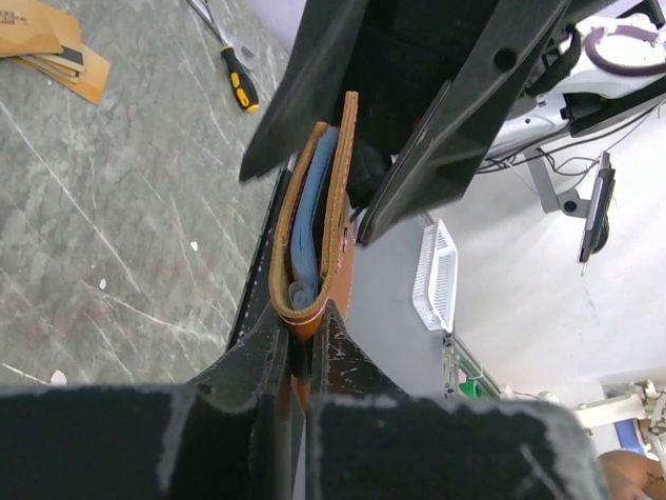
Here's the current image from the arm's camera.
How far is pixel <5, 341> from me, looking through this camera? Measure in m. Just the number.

0.29

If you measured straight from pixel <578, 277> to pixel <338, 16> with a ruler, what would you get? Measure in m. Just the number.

1.55

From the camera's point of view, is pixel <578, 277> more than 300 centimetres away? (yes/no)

No

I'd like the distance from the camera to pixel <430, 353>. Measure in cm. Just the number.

85

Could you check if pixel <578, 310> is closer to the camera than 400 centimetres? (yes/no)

Yes

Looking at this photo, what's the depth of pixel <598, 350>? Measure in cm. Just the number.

188

